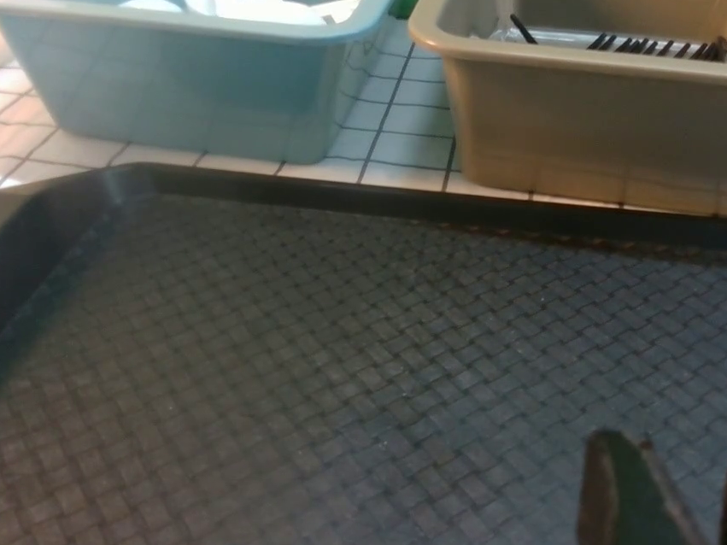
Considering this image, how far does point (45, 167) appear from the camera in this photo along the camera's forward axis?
456 millimetres

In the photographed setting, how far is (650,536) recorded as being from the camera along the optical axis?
0.270 feet

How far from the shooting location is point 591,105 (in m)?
0.369

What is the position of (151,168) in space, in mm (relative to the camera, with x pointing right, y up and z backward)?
(-113, 56, -423)

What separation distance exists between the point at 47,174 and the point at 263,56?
149 mm

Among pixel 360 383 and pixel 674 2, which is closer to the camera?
pixel 360 383

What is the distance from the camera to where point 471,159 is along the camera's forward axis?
0.424 metres

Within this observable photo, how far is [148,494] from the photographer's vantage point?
27.7 cm

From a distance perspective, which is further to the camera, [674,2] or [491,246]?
[674,2]

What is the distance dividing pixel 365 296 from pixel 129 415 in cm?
11.4

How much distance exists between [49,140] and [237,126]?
0.123 meters

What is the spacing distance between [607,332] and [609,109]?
0.111 m

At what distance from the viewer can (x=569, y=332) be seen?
1.102 ft

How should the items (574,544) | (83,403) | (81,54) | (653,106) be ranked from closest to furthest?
(574,544) → (83,403) → (653,106) → (81,54)

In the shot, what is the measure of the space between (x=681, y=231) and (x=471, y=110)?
0.122m

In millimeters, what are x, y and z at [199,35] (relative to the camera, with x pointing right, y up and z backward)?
(-81, 117, -391)

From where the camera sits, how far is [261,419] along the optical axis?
302 millimetres

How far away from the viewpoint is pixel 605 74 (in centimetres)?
35.2

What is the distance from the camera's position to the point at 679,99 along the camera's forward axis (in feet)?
1.163

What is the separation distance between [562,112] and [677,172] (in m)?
0.071

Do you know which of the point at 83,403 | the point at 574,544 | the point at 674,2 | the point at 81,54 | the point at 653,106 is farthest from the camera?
the point at 674,2

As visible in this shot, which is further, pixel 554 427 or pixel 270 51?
pixel 270 51

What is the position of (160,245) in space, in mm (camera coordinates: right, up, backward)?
(-101, 13, -392)
